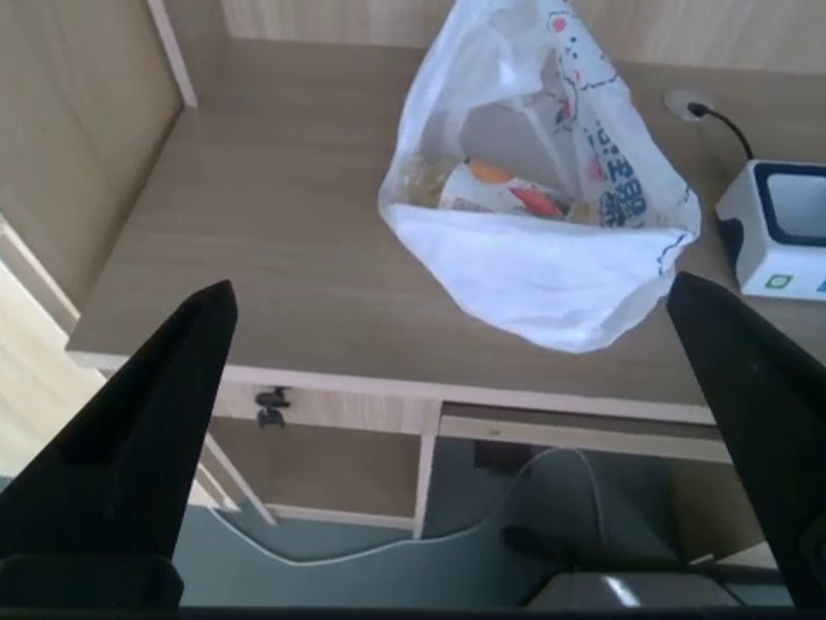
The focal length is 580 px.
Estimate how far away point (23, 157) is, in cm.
43.4
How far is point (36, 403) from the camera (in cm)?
69.3
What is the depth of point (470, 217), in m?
0.419
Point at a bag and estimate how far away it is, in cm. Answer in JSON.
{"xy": [518, 102], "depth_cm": 57.5}
